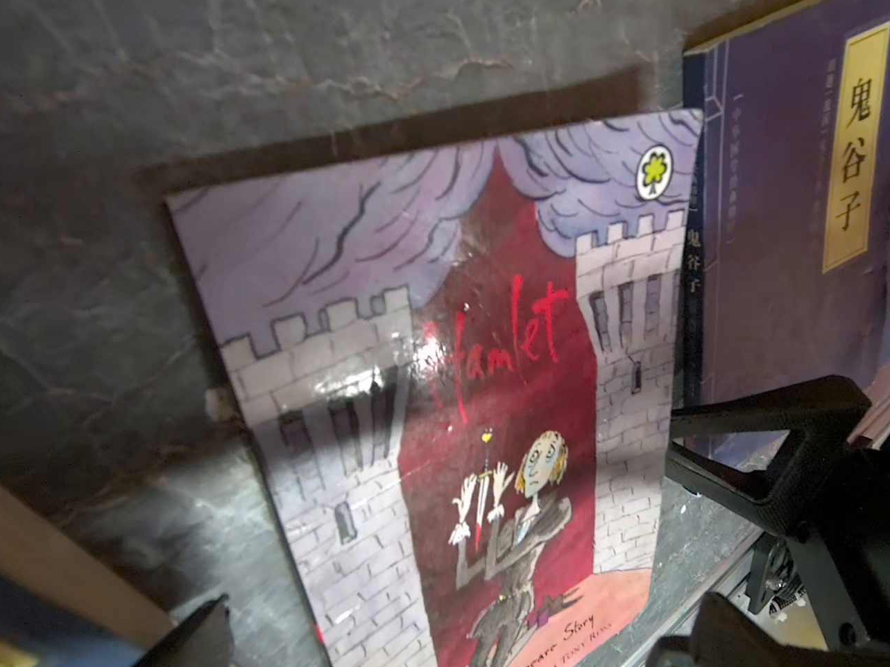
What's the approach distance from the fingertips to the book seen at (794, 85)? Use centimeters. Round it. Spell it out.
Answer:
Thirteen centimetres.
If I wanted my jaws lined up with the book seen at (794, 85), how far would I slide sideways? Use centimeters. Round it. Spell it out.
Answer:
Right twelve centimetres.
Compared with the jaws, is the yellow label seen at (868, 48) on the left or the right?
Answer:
Right.
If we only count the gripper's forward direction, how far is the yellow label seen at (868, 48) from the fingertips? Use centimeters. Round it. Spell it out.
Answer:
Sixteen centimetres.
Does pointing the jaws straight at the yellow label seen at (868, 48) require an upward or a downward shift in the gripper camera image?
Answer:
Up.
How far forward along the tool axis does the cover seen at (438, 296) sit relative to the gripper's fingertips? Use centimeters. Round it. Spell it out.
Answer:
Four centimetres.
